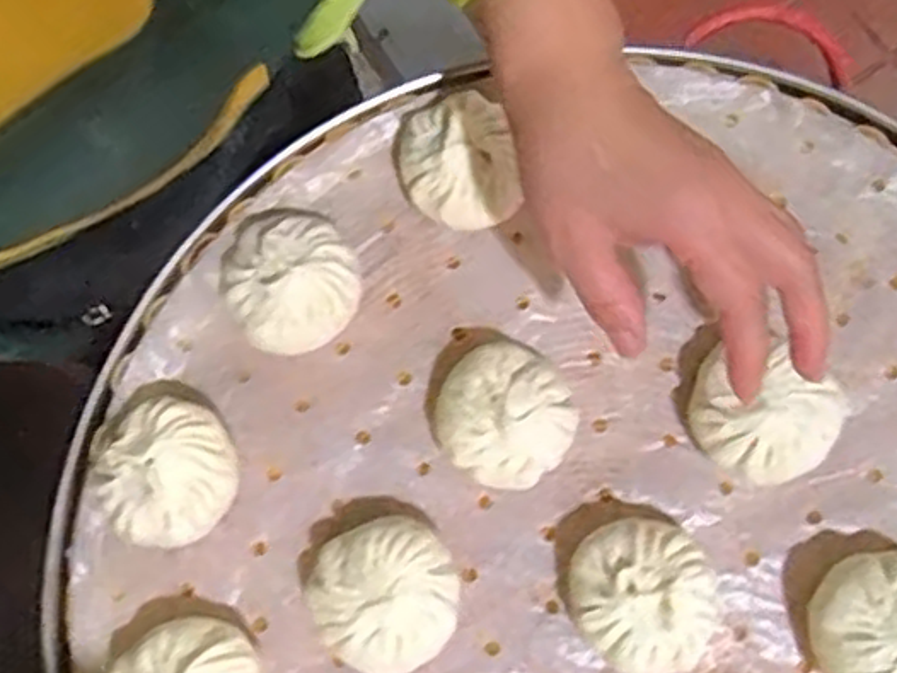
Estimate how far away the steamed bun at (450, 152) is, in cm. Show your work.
Edges: (461, 89), (461, 231)
Real size ~ 7.2 cm
Size in the image = 231 - 89 = 142 px
Focal length ~ 950 px
Depth = focal length * real size / size in the image = 950 * 7.2 / 142 = 48.2 cm
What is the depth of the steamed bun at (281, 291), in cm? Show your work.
Edges: (290, 208), (290, 356)
Real size ~ 7.2 cm
Size in the image = 356 - 208 = 148 px
Depth = focal length * real size / size in the image = 950 * 7.2 / 148 = 46.2 cm
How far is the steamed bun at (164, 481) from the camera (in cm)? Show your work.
Edges: (164, 393), (164, 550)
Real size ~ 7.4 cm
Size in the image = 550 - 393 = 157 px
Depth = focal length * real size / size in the image = 950 * 7.4 / 157 = 44.8 cm
